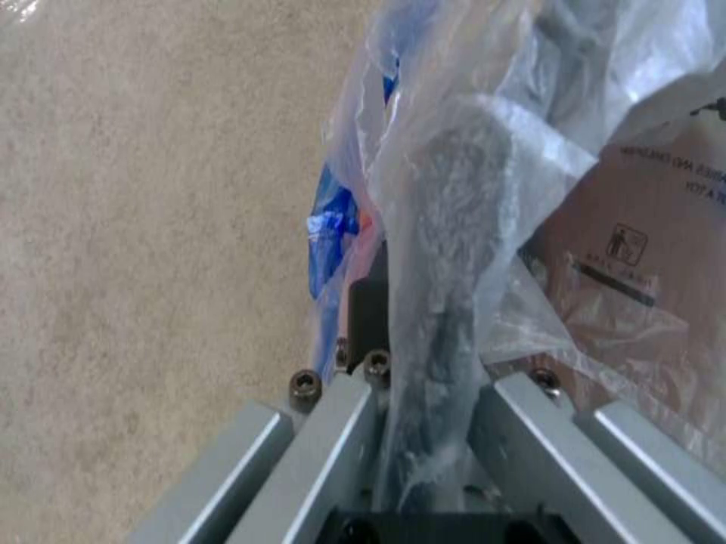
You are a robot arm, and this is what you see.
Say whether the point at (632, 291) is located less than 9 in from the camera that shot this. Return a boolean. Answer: True
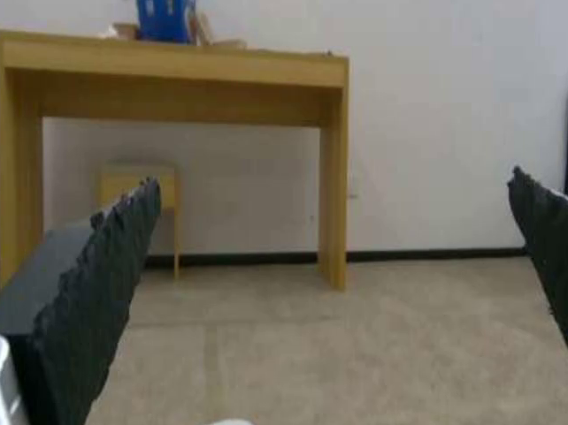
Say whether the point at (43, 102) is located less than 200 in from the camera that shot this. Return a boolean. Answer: True
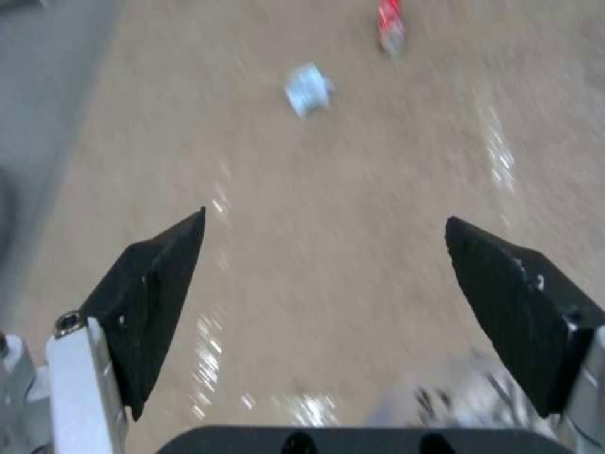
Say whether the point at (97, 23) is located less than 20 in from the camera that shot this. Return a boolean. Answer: False
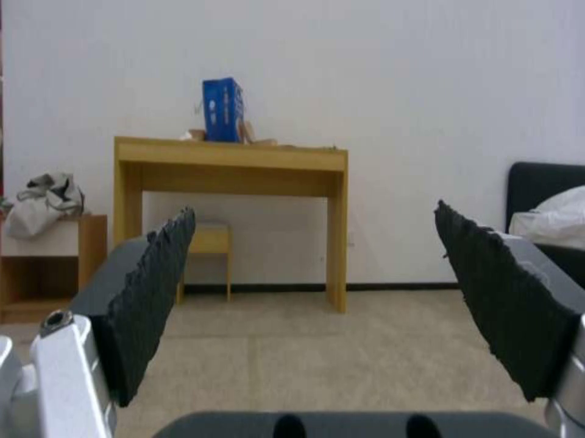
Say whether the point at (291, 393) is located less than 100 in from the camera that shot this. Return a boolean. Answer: True
